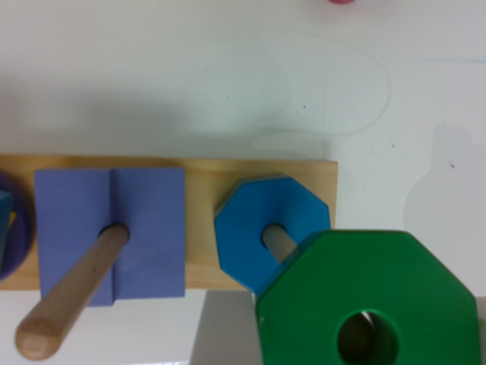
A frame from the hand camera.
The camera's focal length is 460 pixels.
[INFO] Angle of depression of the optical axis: 82°
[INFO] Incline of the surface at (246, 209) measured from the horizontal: 0°
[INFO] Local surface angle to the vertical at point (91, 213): 87°
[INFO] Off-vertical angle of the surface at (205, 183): 89°
